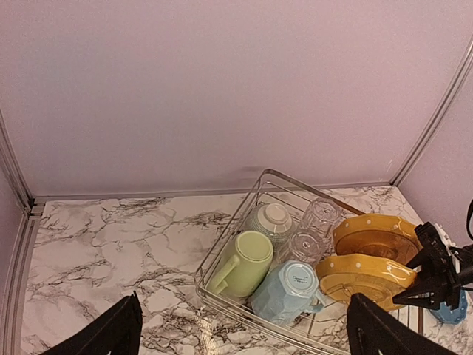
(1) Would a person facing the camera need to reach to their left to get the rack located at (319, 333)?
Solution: yes
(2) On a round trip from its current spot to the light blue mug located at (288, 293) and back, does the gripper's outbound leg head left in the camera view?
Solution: no
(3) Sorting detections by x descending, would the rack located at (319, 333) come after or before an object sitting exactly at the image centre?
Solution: before
